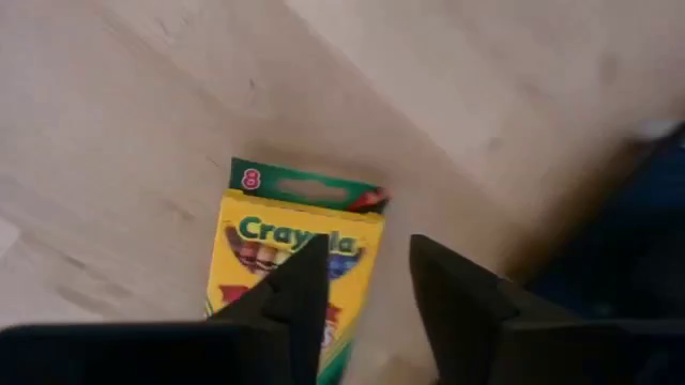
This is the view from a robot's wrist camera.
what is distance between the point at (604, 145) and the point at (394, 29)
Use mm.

121

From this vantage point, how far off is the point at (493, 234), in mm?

176

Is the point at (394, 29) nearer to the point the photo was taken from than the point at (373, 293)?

yes

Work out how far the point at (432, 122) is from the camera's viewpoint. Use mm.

157

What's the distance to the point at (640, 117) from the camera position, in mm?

171

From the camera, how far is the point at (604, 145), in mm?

172

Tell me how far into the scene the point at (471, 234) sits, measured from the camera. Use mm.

174

